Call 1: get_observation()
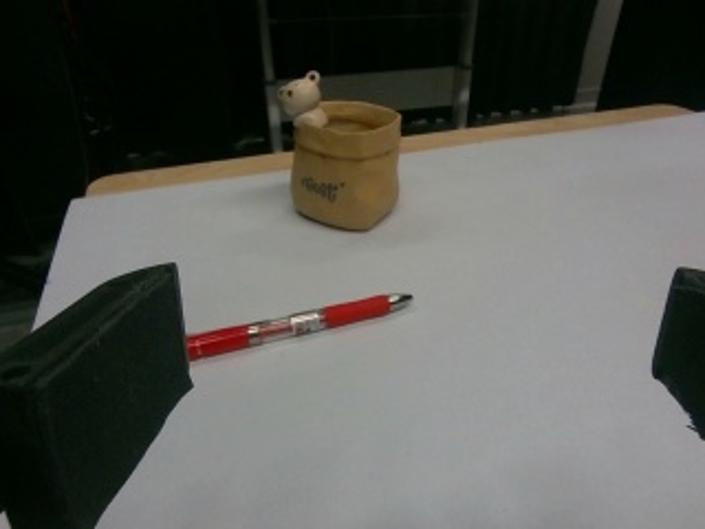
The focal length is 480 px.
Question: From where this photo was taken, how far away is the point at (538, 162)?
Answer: It's roughly 47.5 centimeters from the lens.

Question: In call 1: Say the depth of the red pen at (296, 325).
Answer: Roughly 26.7 centimeters from the viewpoint.

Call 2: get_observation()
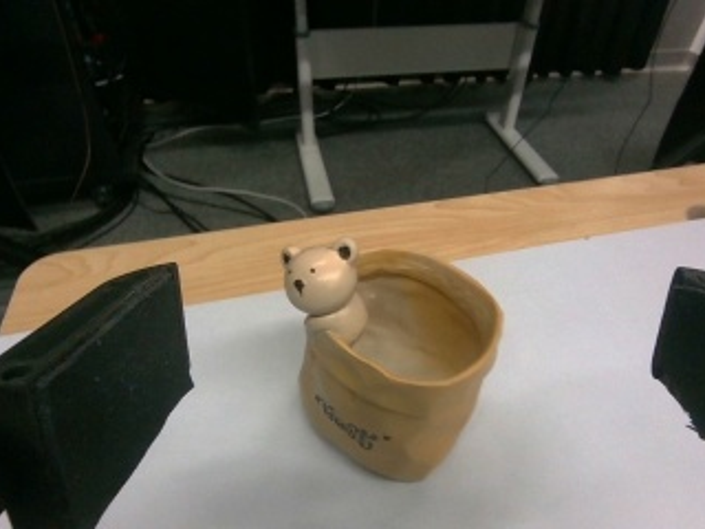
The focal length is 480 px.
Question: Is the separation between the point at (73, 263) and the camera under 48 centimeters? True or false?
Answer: True.

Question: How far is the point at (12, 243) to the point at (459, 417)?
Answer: About 125.2 centimeters apart.

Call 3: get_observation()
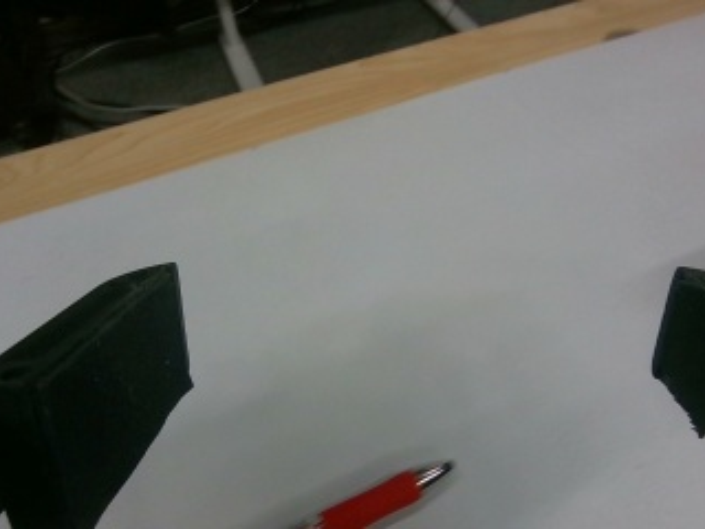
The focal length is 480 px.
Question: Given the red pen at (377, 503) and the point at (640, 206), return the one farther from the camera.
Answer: The point at (640, 206) is deeper.

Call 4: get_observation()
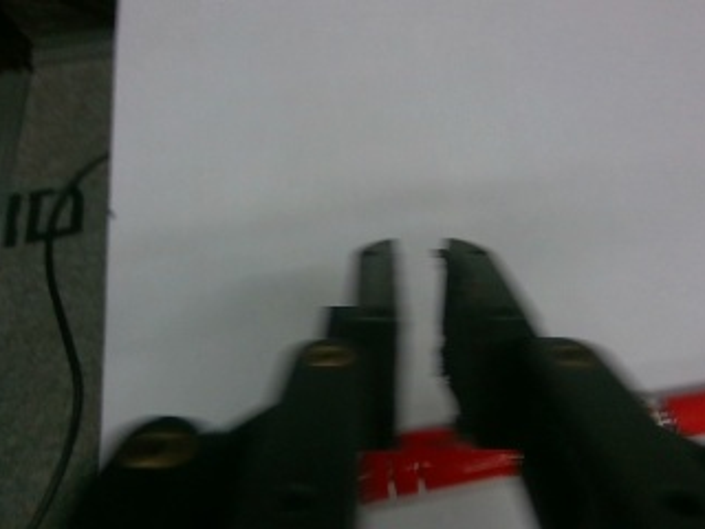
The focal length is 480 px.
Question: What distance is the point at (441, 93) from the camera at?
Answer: About 18.8 centimeters.

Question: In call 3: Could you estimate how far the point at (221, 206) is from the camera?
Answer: It's roughly 28.7 centimeters from the lens.

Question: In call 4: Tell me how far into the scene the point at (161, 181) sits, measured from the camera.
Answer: Looks like 18.1 centimeters.

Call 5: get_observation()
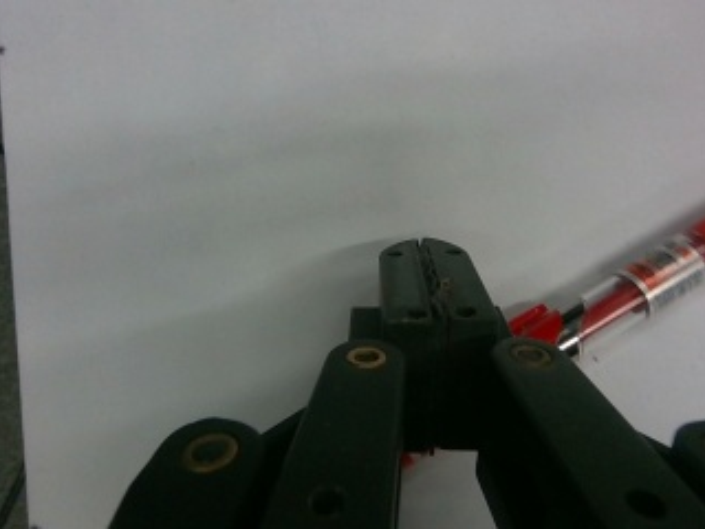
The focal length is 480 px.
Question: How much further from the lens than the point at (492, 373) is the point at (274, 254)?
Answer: The point at (274, 254) is farther by 4.6 centimeters.

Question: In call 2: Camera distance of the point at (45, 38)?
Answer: Maybe 102.4 centimeters.

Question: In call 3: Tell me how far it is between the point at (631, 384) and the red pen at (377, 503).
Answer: Around 12.4 centimeters, point to point.

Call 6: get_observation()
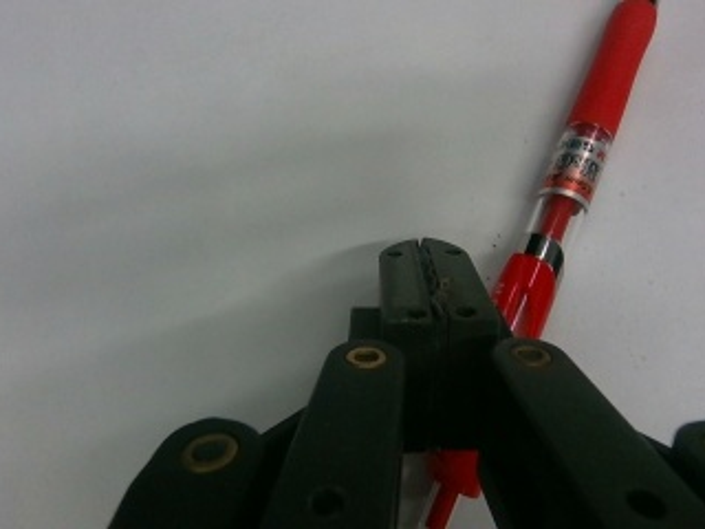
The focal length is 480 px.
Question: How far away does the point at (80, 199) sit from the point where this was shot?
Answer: 12.4 centimeters or so.

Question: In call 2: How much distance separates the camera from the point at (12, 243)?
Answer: Around 112.8 centimeters.

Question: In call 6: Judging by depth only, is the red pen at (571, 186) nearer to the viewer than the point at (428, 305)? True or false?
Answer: False.

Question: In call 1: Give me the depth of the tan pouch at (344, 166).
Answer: Roughly 33.4 centimeters.

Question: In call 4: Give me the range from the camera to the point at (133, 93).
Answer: Close to 20.1 centimeters.

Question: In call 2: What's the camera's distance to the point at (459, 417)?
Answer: Approximately 19.0 centimeters.

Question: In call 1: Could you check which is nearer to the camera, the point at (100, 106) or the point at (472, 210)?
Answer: the point at (472, 210)

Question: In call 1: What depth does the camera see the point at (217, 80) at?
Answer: Looks like 168.2 centimeters.

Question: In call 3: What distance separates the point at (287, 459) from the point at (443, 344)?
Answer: About 8.6 centimeters, straight-line.

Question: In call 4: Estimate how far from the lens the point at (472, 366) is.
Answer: Roughly 8.0 centimeters from the viewpoint.

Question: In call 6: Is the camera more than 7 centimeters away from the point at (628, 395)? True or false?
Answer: True.

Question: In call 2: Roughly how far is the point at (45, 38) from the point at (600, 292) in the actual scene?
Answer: Just about 118.3 centimeters.

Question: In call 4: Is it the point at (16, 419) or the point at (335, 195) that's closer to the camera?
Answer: Going with the point at (335, 195).

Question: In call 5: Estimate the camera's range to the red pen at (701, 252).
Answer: Estimated at 10.3 centimeters.

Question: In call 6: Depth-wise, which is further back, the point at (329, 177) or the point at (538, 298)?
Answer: Probably the point at (329, 177).

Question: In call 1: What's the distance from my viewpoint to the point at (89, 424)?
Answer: Close to 6.5 centimeters.

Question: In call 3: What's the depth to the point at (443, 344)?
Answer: Around 22.4 centimeters.

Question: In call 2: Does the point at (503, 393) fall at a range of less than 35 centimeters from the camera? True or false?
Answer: True.

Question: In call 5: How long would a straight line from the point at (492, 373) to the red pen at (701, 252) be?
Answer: 6.8 centimeters

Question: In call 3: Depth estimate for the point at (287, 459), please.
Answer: Depth: 19.7 centimeters.

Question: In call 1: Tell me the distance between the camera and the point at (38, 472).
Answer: Maybe 5.9 centimeters.

